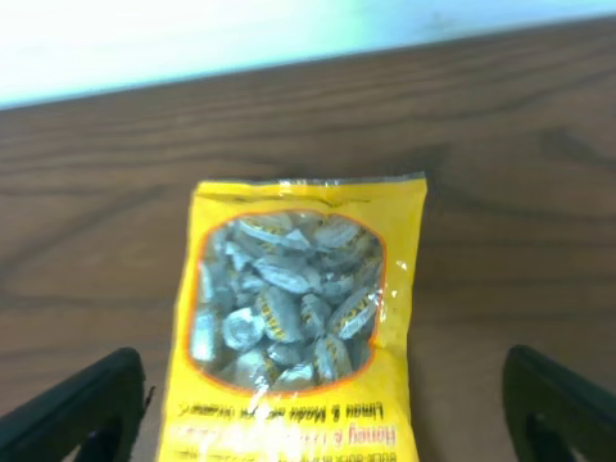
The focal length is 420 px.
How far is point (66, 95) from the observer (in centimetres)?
24.4

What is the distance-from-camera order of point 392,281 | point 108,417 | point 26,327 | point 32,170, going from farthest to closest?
1. point 32,170
2. point 26,327
3. point 392,281
4. point 108,417

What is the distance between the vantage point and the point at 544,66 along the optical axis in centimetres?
22.2

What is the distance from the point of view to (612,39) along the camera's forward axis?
0.732ft

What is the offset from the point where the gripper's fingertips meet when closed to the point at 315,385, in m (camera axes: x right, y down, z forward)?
(0.001, 0.024, 0.064)

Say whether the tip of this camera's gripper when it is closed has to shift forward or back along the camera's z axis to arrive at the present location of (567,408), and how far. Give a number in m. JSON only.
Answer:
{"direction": "back", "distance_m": 0.026}

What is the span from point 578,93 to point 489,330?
13.7cm

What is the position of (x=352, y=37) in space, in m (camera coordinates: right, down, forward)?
(0.025, -0.109, 0.233)

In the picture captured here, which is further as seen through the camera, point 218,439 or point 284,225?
point 284,225

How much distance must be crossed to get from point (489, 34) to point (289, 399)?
0.719ft

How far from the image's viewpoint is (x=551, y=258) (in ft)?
0.632

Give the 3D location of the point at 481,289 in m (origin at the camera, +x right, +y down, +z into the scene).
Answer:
(0.081, 0.027, 0.191)

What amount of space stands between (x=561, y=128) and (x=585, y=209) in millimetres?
45

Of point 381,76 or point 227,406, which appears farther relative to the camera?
point 381,76

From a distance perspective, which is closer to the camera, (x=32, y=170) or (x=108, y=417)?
(x=108, y=417)

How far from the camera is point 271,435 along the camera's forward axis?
0.152 m

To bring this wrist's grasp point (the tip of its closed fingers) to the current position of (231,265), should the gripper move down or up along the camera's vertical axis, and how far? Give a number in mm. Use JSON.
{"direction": "up", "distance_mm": 19}

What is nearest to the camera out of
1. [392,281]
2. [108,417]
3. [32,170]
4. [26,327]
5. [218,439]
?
[108,417]

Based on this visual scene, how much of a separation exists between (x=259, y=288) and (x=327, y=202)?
51 millimetres

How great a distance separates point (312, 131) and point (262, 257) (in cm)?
7.8

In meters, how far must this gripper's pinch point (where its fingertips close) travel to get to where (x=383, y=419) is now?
0.073

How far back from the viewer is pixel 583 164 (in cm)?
20.4

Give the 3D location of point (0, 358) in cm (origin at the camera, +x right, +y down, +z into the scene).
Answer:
(-14.7, 6.1, 20.1)

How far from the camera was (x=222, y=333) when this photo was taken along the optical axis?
172 mm

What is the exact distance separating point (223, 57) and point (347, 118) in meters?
0.081

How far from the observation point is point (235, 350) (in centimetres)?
16.8

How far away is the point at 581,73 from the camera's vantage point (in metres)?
0.219
